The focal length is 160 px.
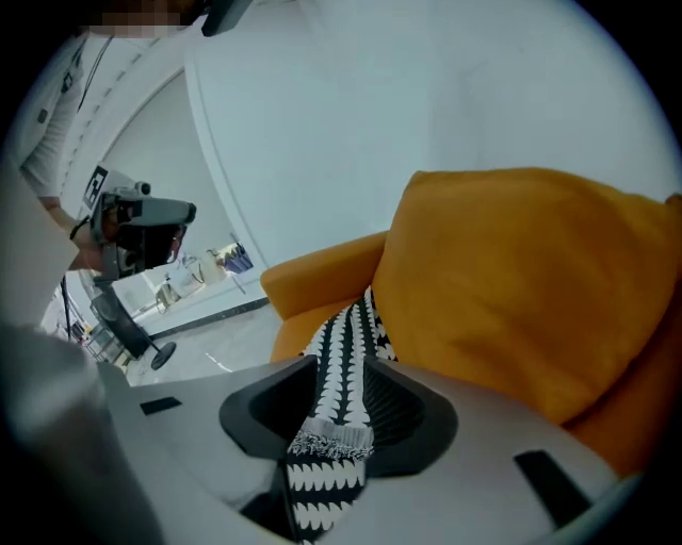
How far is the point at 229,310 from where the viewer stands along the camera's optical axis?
1.46 metres

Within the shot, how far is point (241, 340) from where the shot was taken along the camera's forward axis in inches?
43.49

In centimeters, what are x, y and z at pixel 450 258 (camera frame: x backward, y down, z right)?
(-20.4, -2.1, 15.4)

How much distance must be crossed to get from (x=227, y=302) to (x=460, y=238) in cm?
184.4

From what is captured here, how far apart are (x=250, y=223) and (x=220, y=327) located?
1.12 metres

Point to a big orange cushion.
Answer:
[513, 278]

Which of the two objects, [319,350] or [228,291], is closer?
[319,350]

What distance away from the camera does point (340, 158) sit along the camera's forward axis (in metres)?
1.02

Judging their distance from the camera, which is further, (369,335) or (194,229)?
(194,229)

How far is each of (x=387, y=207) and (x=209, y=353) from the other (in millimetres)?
1884

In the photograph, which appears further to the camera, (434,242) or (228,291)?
(228,291)

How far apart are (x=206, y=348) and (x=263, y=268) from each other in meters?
0.92

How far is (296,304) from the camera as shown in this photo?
1.867 feet

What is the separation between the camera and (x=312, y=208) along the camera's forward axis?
3.791 feet

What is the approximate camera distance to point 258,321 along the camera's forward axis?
1.27 m

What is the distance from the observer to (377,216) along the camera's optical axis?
121.1 centimetres

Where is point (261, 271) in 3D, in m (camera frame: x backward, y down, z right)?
(-1.317, -0.007, -0.701)

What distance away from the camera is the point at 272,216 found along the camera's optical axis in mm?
1140
